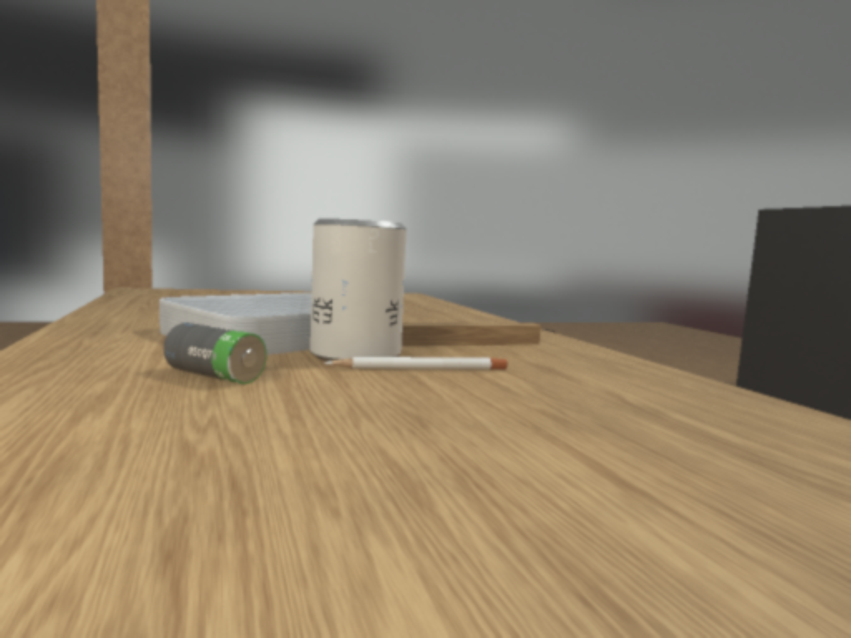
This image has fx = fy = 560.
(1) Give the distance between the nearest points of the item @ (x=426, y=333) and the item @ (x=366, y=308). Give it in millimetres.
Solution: About 11 mm.
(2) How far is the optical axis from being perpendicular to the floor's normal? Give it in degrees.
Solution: About 8°.
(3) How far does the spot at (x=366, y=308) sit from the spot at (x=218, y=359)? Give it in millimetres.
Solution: About 118 mm.
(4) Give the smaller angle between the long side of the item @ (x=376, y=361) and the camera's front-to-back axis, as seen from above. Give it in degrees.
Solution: About 78°.
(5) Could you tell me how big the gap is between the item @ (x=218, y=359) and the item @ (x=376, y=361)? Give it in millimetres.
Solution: About 51 mm.
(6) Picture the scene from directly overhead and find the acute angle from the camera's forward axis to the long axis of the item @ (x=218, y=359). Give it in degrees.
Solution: About 61°.
